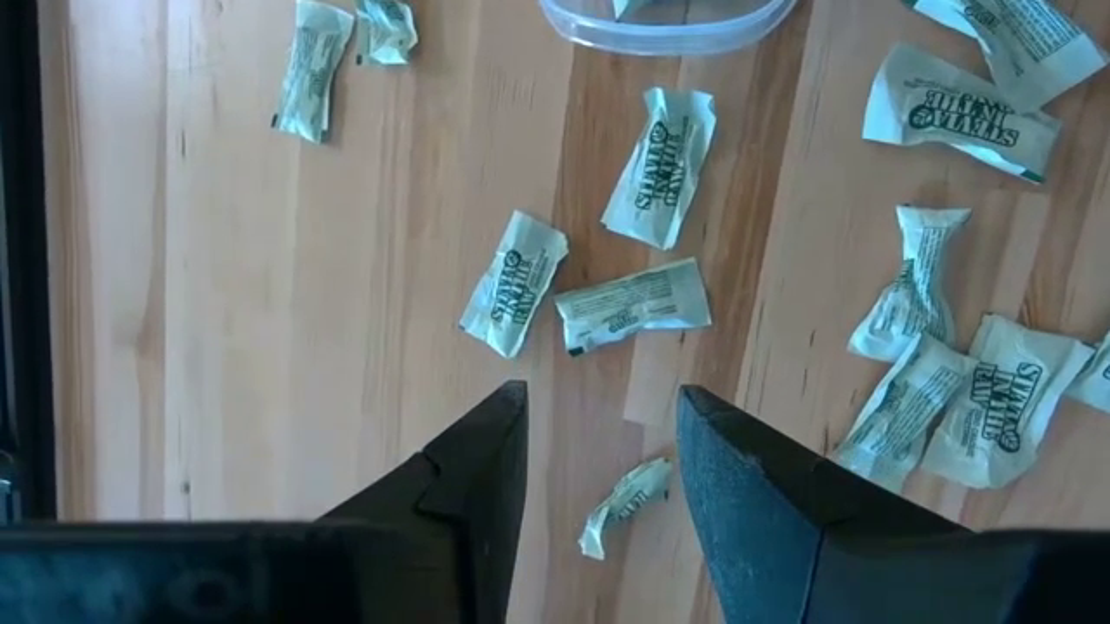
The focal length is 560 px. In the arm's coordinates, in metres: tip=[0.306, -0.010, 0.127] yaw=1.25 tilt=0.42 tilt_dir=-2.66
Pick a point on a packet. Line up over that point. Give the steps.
Packet: at (656, 184)
Going straight down, the gripper lands at: (680, 343)
Gap right in the picture ≈ -0.009 m
Gap up in the picture ≈ 0.063 m
Picture right, in the arm's axes = (cos(yaw), sin(yaw)) = (cos(1.25), sin(1.25)) = (0.315, 0.949)
Picture up, in the arm's axes = (-sin(yaw), cos(yaw)) = (-0.949, 0.315)
Move = gap right × picture right + gap up × picture up = -0.009 × (0.315, 0.949) + 0.063 × (-0.949, 0.315) = (-0.063, 0.011) m
Goal = tip + move = (0.306, -0.010) + (-0.063, 0.011) = (0.243, 0.001) m
Length of the move = √((-0.063)² + 0.011²) = 0.064 m
Lined up to begin with (within 0.02 m)? 0.064 ≥ 0.02, so no
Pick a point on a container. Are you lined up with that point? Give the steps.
Container: at (677, 26)
Going straight down, the gripper lands at: (680, 343)
Gap right in the picture ≈ -0.001 m
Gap up in the picture ≈ 0.123 m
Picture right, in the arm's axes = (cos(yaw), sin(yaw)) = (cos(1.25), sin(1.25)) = (0.315, 0.949)
Picture up, in the arm's axes = (-sin(yaw), cos(yaw)) = (-0.949, 0.315)
Move = gap right × picture right + gap up × picture up = -0.001 × (0.315, 0.949) + 0.123 × (-0.949, 0.315) = (-0.117, 0.038) m
Goal = tip + move = (0.306, -0.010) + (-0.117, 0.038) = (0.189, 0.028) m
Length of the move = √((-0.117)² + 0.038²) = 0.123 m
Lined up (within 0.02 m)? 0.123 ≥ 0.02, so no
